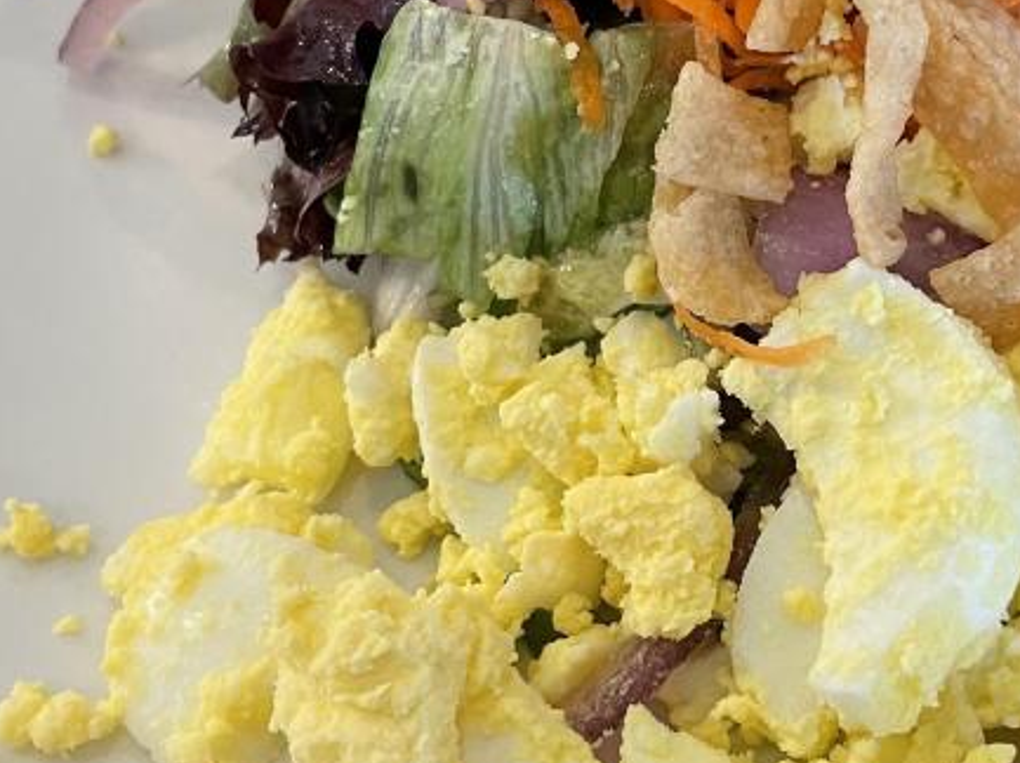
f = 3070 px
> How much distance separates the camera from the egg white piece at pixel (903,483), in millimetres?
293 millimetres.
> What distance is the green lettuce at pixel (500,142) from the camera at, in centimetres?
33.0 centimetres.
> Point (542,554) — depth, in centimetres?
30.7 centimetres.
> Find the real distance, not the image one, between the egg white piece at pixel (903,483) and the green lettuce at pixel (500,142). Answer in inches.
2.6 inches.
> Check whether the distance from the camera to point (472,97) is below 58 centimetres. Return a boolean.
True
